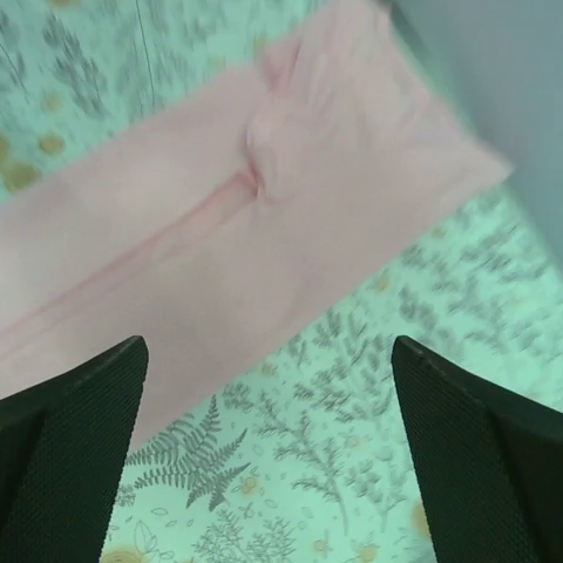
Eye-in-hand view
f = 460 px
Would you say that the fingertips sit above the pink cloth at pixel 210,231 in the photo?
no
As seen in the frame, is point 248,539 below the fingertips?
yes
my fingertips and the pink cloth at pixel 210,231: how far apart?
10.5 in
